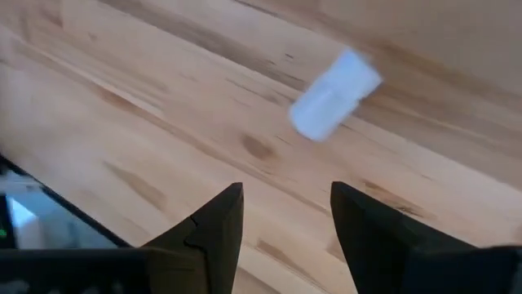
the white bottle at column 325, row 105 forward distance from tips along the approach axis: 0.081 m
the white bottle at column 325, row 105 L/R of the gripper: Right
